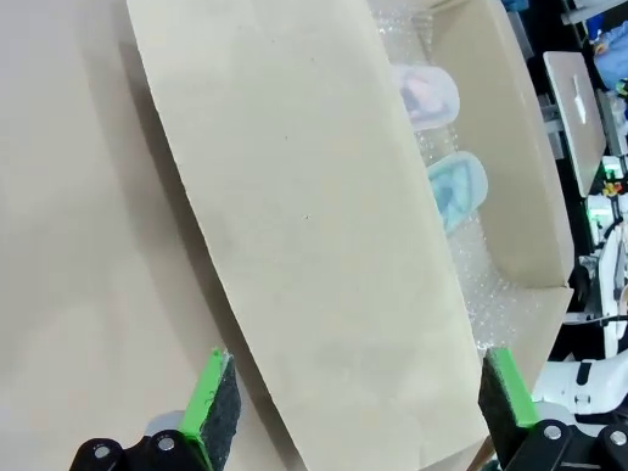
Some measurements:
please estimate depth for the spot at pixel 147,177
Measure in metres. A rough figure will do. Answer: 0.23 m
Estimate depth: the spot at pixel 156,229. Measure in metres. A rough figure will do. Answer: 0.23 m
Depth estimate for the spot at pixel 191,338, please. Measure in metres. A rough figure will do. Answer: 0.24 m
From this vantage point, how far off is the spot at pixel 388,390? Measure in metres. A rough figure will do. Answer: 0.25 m
